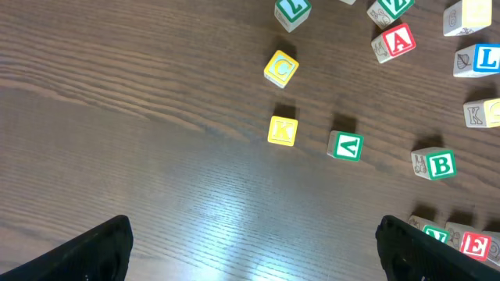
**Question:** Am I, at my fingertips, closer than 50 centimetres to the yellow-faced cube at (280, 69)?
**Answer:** yep

